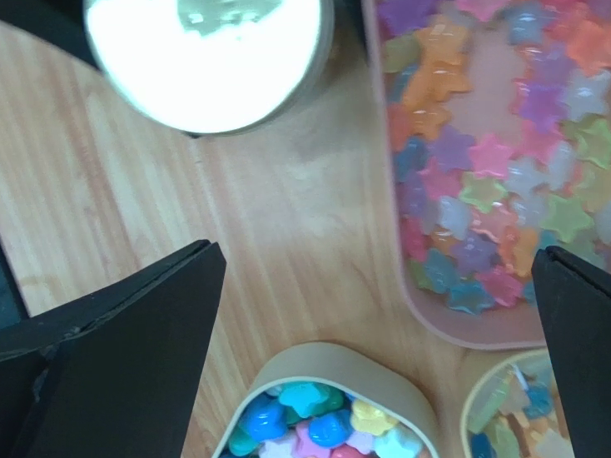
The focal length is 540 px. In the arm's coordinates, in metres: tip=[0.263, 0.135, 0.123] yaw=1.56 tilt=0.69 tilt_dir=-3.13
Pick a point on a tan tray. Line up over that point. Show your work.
Tan tray: pixel (328, 364)
Spot straight below the gripper: (384, 201)
Offset right in the picture ≈ -0.027 m
Offset up in the picture ≈ -0.076 m
Picture right, in the arm's axes = (cos(yaw), sin(yaw)) = (cos(1.56), sin(1.56)) = (0.011, 1.000)
Picture up, in the arm's axes = (-sin(yaw), cos(yaw)) = (-1.000, 0.011)
Move = offset right × picture right + offset up × picture up = -0.027 × (0.011, 1.000) + (-0.076) × (-1.000, 0.011) = (0.076, -0.028) m
New position = tip + move = (0.263, 0.135) + (0.076, -0.028) = (0.339, 0.107) m
Length of the move = √(0.076² + (-0.028)²) = 0.081 m
Lined up to begin with (within 0.02 m)? 0.081 ≥ 0.02, so no
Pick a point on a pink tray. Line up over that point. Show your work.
Pink tray: pixel (505, 328)
Spot straight below the gripper: (384, 201)
Offset right in the picture ≈ 0.054 m
Offset up in the picture ≈ -0.059 m
Picture right, in the arm's axes = (cos(yaw), sin(yaw)) = (cos(1.56), sin(1.56)) = (0.011, 1.000)
Picture up, in the arm's axes = (-sin(yaw), cos(yaw)) = (-1.000, 0.011)
Move = offset right × picture right + offset up × picture up = 0.054 × (0.011, 1.000) + (-0.059) × (-1.000, 0.011) = (0.060, 0.053) m
New position = tip + move = (0.263, 0.135) + (0.060, 0.053) = (0.323, 0.188) m
Length of the move = √(0.060² + 0.053²) = 0.080 m
Lined up to begin with (within 0.02 m)? 0.080 ≥ 0.02, so no
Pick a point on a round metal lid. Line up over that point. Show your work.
Round metal lid: pixel (209, 2)
Spot straight below the gripper: (384, 201)
Offset right in the picture ≈ -0.056 m
Offset up in the picture ≈ 0.076 m
Picture right, in the arm's axes = (cos(yaw), sin(yaw)) = (cos(1.56), sin(1.56)) = (0.011, 1.000)
Picture up, in the arm's axes = (-sin(yaw), cos(yaw)) = (-1.000, 0.011)
Move = offset right × picture right + offset up × picture up = -0.056 × (0.011, 1.000) + 0.076 × (-1.000, 0.011) = (-0.077, -0.055) m
New position = tip + move = (0.263, 0.135) + (-0.077, -0.055) = (0.186, 0.080) m
Length of the move = √((-0.077)² + (-0.055)²) = 0.095 m
Lined up to begin with (within 0.02 m)? 0.095 ≥ 0.02, so no
